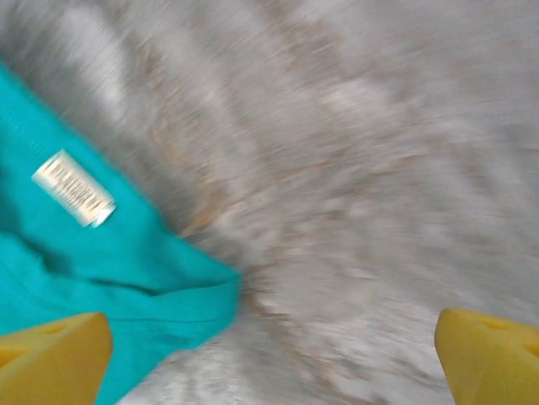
One statement says the t-shirt at (165, 297) is right of the image centre; another says it is left. Which should be accepted, the first or the second?
the second

If the image were flipped top to bottom before planning, on which side, left or right, would the t-shirt at (165, 297) appear?
left

